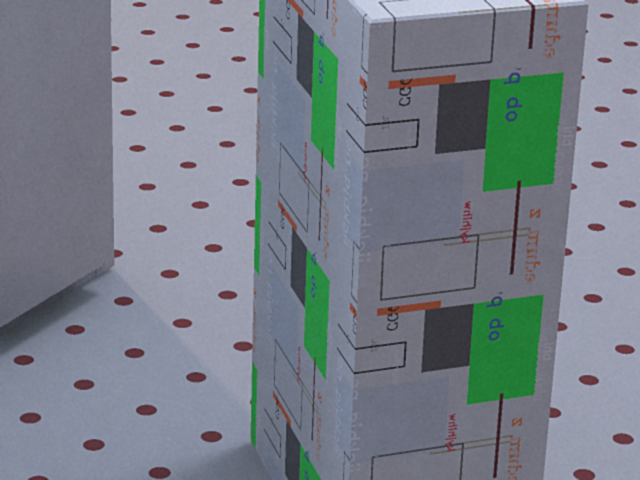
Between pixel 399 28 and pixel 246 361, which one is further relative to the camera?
pixel 246 361

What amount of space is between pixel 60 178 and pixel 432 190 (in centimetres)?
21.3

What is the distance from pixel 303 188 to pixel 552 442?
0.496 ft

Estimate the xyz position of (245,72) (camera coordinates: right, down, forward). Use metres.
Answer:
(-0.035, -0.078, 0.978)

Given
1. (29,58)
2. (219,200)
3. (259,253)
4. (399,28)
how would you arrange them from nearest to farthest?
(399,28) → (259,253) → (29,58) → (219,200)

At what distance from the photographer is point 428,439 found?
0.592m

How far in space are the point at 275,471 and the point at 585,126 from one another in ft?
1.067

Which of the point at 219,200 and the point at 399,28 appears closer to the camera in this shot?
the point at 399,28

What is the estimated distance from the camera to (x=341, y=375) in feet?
1.920

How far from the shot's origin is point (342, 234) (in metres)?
0.570

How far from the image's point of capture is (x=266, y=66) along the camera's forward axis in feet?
2.040

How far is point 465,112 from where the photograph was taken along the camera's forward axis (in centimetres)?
54.8

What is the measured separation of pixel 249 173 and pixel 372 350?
0.315 m

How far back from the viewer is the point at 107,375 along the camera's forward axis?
28.59 inches

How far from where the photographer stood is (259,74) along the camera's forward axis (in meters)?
0.630

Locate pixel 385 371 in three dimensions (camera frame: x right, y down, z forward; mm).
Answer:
(18, 36, 577)

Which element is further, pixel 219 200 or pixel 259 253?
pixel 219 200

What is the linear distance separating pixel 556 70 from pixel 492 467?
0.403ft

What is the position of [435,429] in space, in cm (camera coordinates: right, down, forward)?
(3.3, 5.4, 59.1)

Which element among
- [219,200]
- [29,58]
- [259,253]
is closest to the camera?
[259,253]

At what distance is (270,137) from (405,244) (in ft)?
0.270

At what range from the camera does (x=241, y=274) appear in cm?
79.7

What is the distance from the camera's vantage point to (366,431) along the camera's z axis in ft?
1.916
